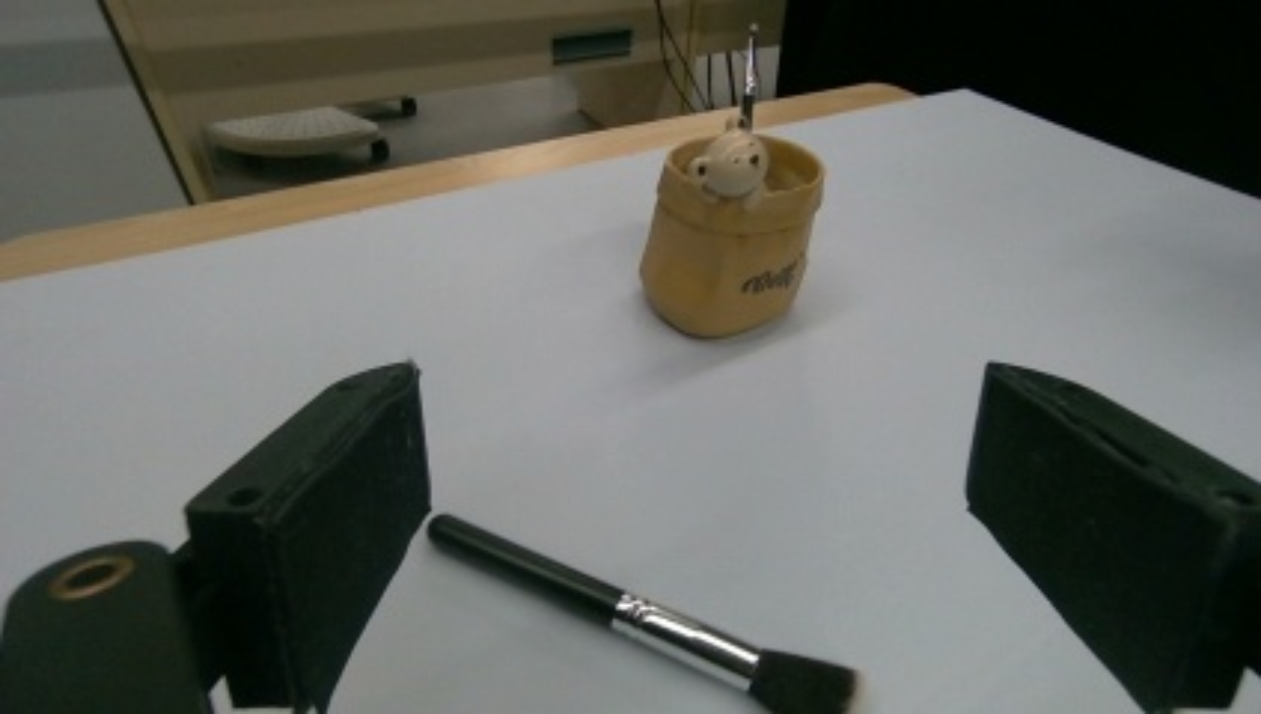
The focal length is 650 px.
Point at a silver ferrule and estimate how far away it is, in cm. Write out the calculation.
Location: (649, 623)
Edge pixels: (618, 610), (754, 670)
Size in pixels = √((754 − 618)² + (670 − 610)²) = 149 px
Physical size ≈ 4.4 cm
Depth = focal length × physical size / size in pixels = 650 × 4.4 / 149 = 19.2 cm
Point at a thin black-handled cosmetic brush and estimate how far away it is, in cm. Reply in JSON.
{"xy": [798, 685], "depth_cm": 18.7}
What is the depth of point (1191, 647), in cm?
6.2
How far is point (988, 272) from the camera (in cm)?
38.7
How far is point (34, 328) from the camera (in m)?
0.308
